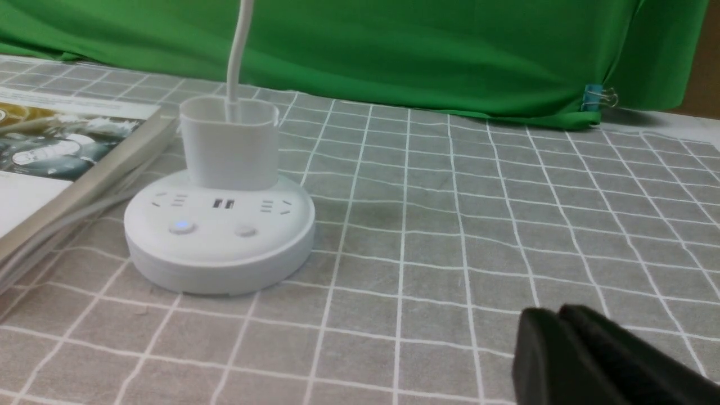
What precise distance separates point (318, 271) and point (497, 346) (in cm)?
13.5

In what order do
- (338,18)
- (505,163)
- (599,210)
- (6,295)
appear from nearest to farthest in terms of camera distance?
(6,295), (599,210), (505,163), (338,18)

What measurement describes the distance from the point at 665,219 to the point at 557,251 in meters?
0.144

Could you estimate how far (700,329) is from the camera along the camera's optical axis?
36.8cm

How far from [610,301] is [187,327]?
300 mm

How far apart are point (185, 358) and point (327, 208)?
0.185m

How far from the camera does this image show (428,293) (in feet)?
1.209

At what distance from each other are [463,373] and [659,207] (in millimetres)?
320

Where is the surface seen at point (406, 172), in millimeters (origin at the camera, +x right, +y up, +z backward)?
(37, 40, -514)

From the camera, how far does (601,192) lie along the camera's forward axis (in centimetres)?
52.3

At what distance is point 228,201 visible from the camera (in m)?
0.383

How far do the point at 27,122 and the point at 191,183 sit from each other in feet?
0.564

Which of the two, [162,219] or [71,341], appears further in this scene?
[162,219]

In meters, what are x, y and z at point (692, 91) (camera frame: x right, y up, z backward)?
(0.456, 0.171, -0.725)

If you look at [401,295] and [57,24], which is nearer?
[401,295]

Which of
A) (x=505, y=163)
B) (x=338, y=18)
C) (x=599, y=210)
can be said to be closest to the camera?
(x=599, y=210)

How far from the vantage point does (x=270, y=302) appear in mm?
344

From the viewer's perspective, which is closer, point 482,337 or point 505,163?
point 482,337

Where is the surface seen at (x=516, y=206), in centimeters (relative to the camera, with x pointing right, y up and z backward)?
(13.8, 0.5, -48.3)

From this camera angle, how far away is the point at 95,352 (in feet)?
0.966

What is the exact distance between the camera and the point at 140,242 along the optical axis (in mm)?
340

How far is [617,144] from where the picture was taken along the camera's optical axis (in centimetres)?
63.5

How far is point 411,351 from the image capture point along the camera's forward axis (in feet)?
1.053
